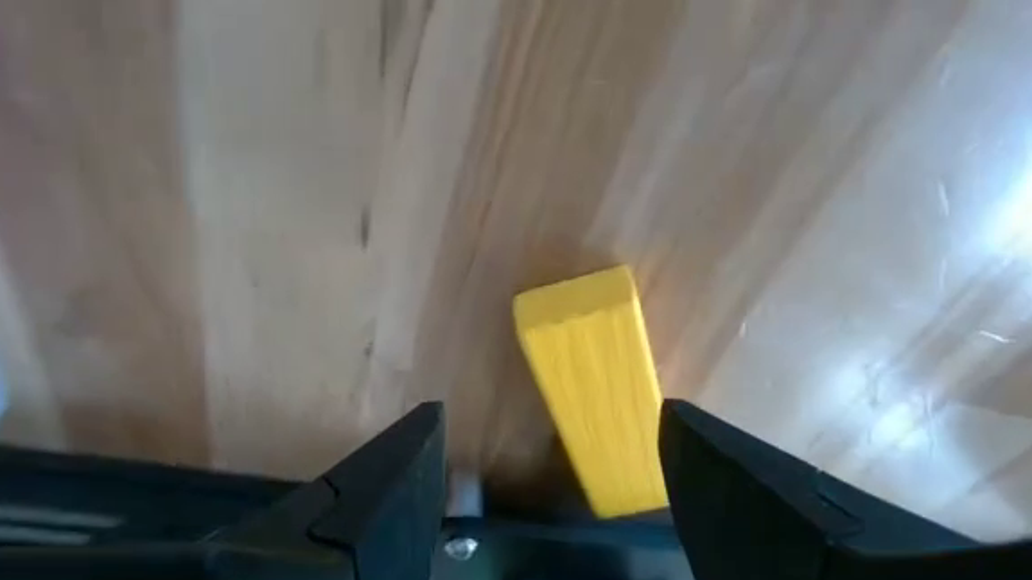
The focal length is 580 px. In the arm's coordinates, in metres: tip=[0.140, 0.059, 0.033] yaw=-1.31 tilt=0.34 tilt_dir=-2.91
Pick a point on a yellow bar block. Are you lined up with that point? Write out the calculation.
Yellow bar block: pixel (596, 388)
Going straight down, the gripper lands at: (548, 296)
Gap right in the image ≈ 0.014 m
Gap up in the image ≈ -0.026 m
Image right, in the arm's axes = (cos(yaw), sin(yaw)) = (cos(-1.31), sin(-1.31)) = (0.258, -0.966)
Image up, in the arm's axes = (-sin(yaw), cos(yaw)) = (0.966, 0.258)
Move = gap right × image right + gap up × image up = 0.014 × (0.258, -0.966) + (-0.026) × (0.966, 0.258) = (-0.022, -0.020) m
Target = tip + move = (0.140, 0.059) + (-0.022, -0.020) = (0.118, 0.039) m
Length of the move = √((-0.022)² + (-0.020)²) = 0.030 m
Lined up (within 0.02 m)? 0.030 ≥ 0.02, so no
